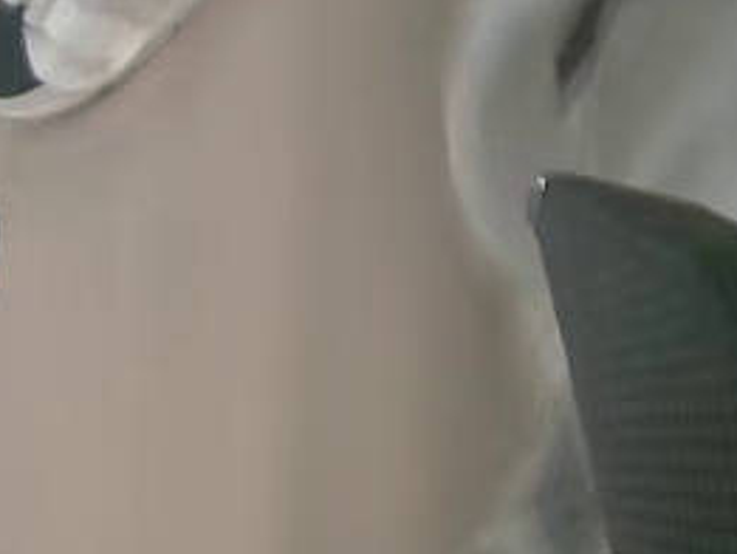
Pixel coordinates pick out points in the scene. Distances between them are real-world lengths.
[request] How far is pixel (156,32) away from pixel (100,52)?
[reply] 0.8 inches
[request] What's the straight distance from pixel (721,377) over to pixel (540,233)?
[reply] 1.4 inches
[request] is pixel (4,108) behind pixel (721,377) depth-wise
Answer yes or no.
[reply] Yes
[request] How far from the camera would you say pixel (681,292) is?
[reply] 3.2 inches
[request] Which one's nearer, pixel (585,343) or pixel (156,32)?
[reply] Pixel (585,343)
[request] How far back from the lens is pixel (100,52)?
[reply] 14.5 inches
[request] depth from camera for pixel (540,233)
[reply] 4.4 inches
